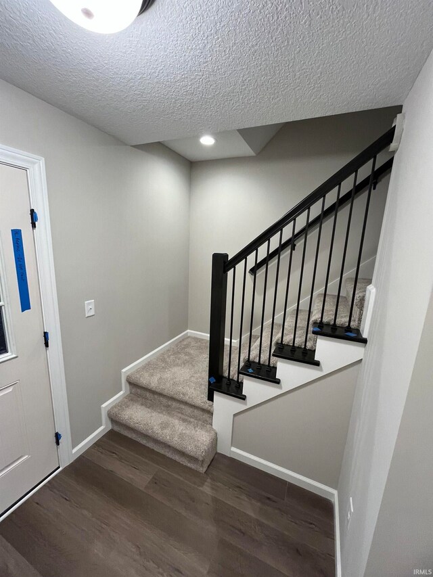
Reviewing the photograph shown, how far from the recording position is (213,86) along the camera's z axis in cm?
113

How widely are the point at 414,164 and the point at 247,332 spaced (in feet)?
7.25

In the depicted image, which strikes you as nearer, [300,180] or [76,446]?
[76,446]

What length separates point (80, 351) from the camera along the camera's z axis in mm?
1741

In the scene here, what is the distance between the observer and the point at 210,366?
6.13 feet

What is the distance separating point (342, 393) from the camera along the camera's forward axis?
4.87 ft

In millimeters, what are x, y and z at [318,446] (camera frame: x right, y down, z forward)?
(716, 1106, 1600)

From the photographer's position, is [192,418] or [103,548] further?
[192,418]

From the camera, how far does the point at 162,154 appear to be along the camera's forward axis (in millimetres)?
2271

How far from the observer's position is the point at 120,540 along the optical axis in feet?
4.34

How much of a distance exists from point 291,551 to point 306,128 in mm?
3216

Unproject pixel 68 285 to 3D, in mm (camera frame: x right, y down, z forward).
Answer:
(-1031, -19, 1598)

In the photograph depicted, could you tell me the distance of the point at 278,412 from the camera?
1665 millimetres

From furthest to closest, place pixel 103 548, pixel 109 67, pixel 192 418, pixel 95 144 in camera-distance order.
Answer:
pixel 192 418 → pixel 95 144 → pixel 103 548 → pixel 109 67

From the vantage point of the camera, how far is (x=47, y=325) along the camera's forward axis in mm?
1508

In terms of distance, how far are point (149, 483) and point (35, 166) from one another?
220cm

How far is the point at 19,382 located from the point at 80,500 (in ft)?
2.91

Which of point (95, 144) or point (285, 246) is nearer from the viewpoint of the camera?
point (95, 144)

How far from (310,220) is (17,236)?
2383mm

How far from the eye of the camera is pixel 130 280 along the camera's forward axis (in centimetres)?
212

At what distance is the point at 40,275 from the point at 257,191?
6.97 ft

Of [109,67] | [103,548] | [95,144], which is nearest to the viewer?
[109,67]

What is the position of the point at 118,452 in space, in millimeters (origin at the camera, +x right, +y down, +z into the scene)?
(-795, 1337, 1862)
